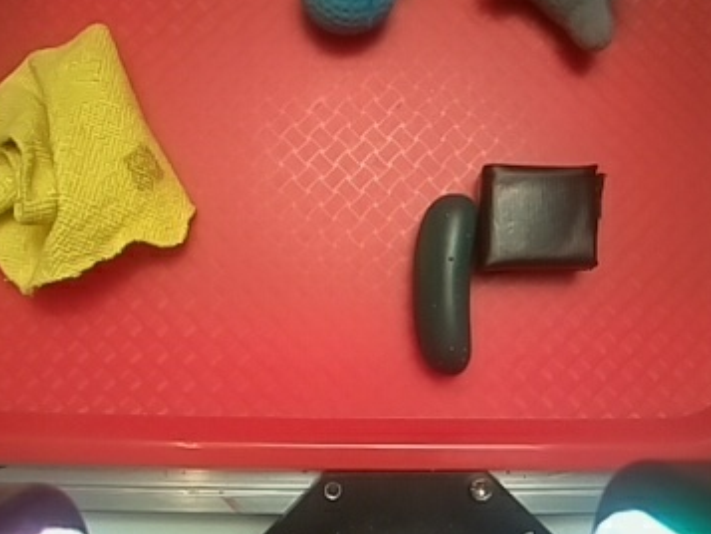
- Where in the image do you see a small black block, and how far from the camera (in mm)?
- (540, 214), 259 mm
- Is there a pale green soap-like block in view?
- no
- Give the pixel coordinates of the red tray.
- (299, 373)
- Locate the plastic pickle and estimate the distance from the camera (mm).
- (447, 283), 257 mm
